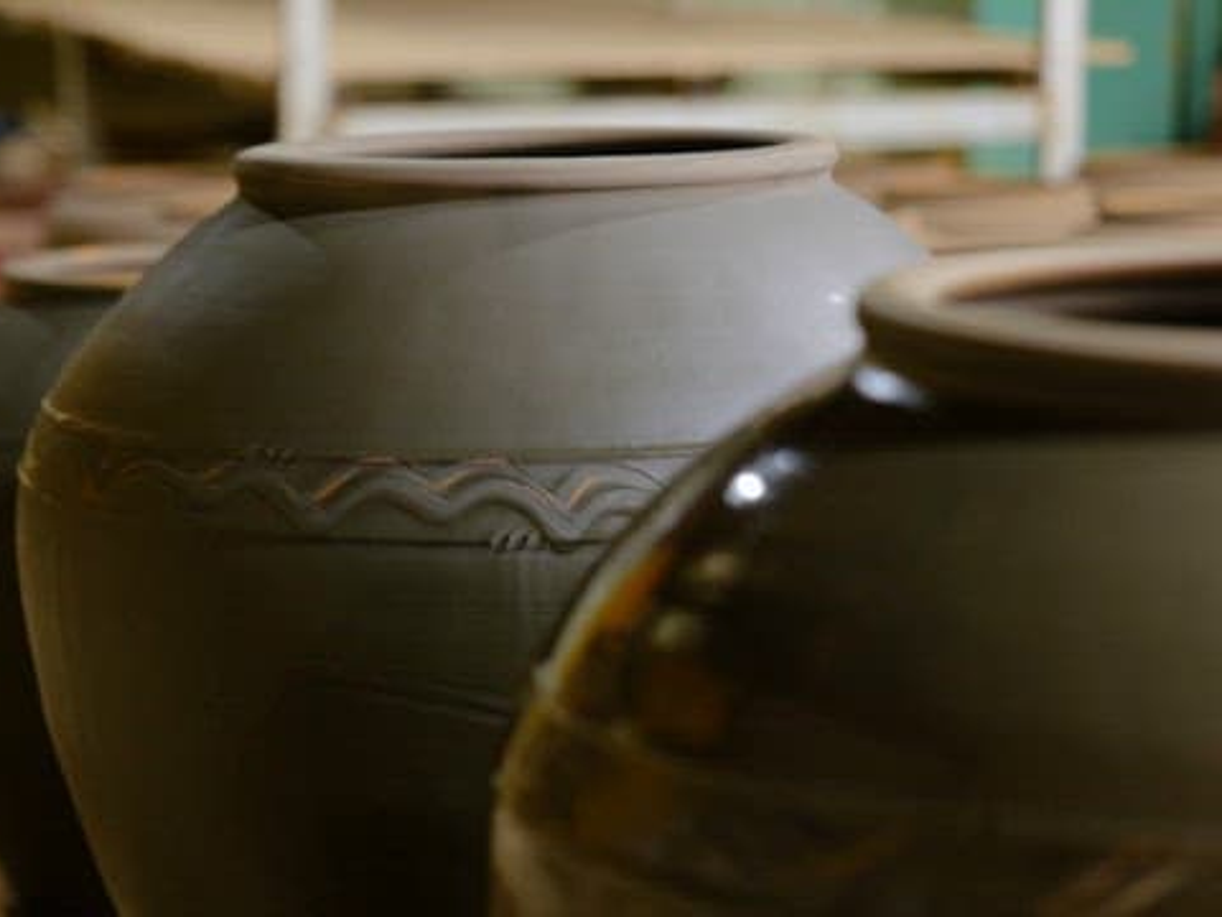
Q1. What's farther from the viewpoint: the spot at (x=589, y=217) or the spot at (x=1177, y=640)? Return JSON.
A1. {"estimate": "spot at (x=589, y=217)"}

Q2. Okay, the pot neck located at (x=518, y=166) versus the spot at (x=24, y=762): which one's closer to the camera? Return JSON.
A2. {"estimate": "pot neck located at (x=518, y=166)"}

Q3. Let me know whether the spot at (x=59, y=319) is farther from the camera than 5 ft. Return JSON.
A3. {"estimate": true}

